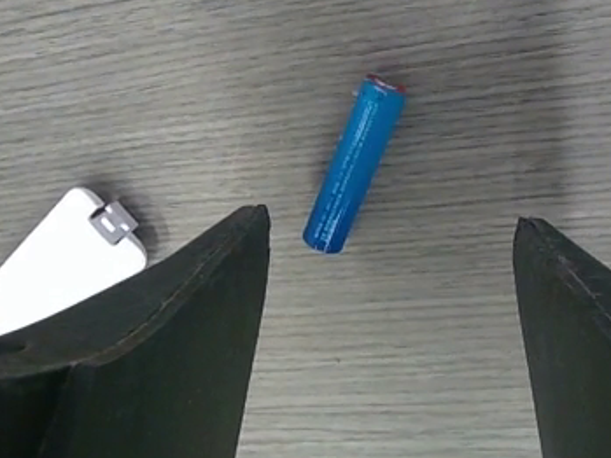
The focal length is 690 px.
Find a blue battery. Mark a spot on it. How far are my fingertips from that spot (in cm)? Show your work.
Where the fingertips would meet: pixel (388, 230), depth ≈ 14.9 cm
Blue battery: pixel (377, 105), depth ≈ 14.8 cm
Forward = object depth − fingertip depth = 14.8 − 14.9 = -0.1 cm
Right of the fingertips ≈ -0.2 cm
Down from the fingertips ≈ -2.7 cm
Straight-line distance = √(forward² + right² + down²) = √((-0.1)² + (-0.2)² + (-2.7)²) = 2.7 cm
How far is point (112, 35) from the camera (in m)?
0.17
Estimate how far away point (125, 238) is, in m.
0.17
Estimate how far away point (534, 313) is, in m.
0.13
